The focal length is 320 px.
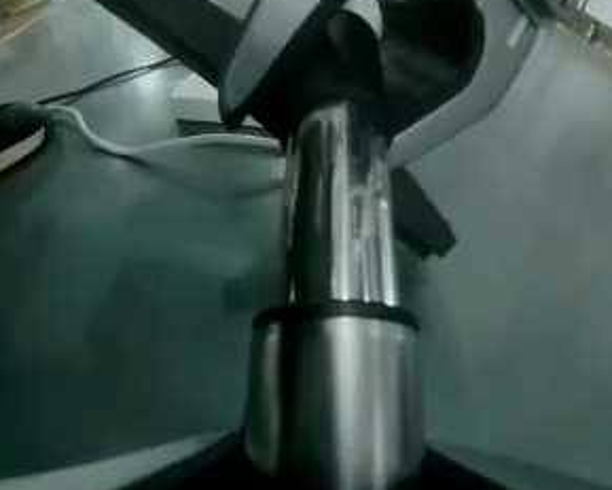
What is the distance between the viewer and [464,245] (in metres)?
0.252

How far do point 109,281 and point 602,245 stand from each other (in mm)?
467

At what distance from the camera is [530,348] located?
19.5 centimetres

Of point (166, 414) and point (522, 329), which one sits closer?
point (166, 414)

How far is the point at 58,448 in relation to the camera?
14.4 cm

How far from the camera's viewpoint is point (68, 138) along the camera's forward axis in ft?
1.073

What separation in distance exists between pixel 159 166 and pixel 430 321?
277 millimetres

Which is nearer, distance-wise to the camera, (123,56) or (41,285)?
(41,285)

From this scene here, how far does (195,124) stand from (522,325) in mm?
373

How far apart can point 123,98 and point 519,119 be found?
0.564 meters

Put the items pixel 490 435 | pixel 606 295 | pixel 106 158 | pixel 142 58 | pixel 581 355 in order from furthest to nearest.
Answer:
1. pixel 142 58
2. pixel 106 158
3. pixel 606 295
4. pixel 581 355
5. pixel 490 435

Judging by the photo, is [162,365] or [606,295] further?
[606,295]

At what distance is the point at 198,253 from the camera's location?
23.6 centimetres

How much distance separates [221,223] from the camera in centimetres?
25.4

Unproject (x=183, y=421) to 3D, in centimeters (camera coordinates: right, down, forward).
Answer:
(-7.3, 10.1, 16.3)

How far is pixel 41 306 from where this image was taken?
0.201 m

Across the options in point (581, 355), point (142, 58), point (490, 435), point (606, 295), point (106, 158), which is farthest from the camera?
point (142, 58)

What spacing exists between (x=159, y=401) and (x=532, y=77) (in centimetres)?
84.3

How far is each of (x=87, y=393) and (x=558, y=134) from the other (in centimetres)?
63.7

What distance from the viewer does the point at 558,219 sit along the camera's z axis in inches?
11.09

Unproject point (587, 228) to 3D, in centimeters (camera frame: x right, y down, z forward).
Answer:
(30.7, -2.5, 27.9)

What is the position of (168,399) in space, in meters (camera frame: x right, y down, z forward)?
(-0.084, 0.091, 0.170)

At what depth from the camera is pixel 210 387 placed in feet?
0.581
